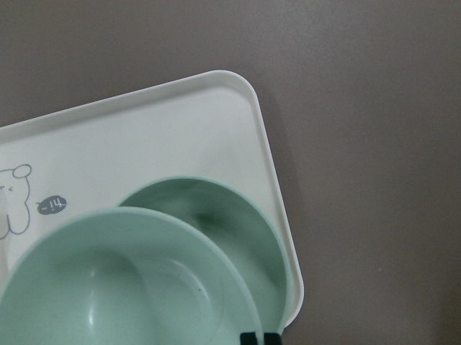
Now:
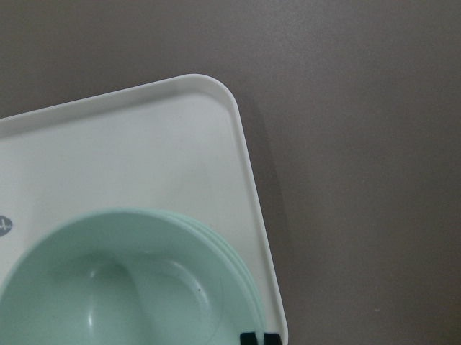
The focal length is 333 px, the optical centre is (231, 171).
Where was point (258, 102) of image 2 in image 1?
[275, 93]
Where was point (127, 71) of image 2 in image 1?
[160, 69]
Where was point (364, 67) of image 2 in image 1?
[368, 60]
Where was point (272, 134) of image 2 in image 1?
[287, 120]
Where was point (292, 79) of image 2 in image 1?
[304, 72]
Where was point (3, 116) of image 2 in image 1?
[54, 111]
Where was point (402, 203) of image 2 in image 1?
[401, 178]
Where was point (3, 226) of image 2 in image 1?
[58, 204]
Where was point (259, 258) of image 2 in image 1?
[278, 227]
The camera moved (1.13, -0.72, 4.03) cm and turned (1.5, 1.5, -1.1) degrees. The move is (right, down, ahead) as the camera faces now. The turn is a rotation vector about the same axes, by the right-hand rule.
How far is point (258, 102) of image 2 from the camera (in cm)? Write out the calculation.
In image 1: (275, 93)
Lens distortion: small
Corrected for the turn = (275, 93) rotated by (-1.5, -1.5, 1.1) degrees = (267, 103)
Shift in x = 267 - 258 = 9 px, too small to triangulate
Depth: about 25.3 cm
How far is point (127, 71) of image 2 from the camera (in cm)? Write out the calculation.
In image 1: (160, 69)
Lens distortion: small
Corrected for the turn = (160, 69) rotated by (-1.5, -1.5, 1.1) degrees = (153, 76)
Shift in x = 153 - 127 = 26 px
Pixels from centre = 153 - 231 = -78 px
Depth = (focal length * move right - pixels from centre * move ahead) / shift = (333 * 1.13 - (-78) * 4.03) / 26 = (376.29 - (-314.34)) / 26 = 690.63 / 26 = 26.6 cm
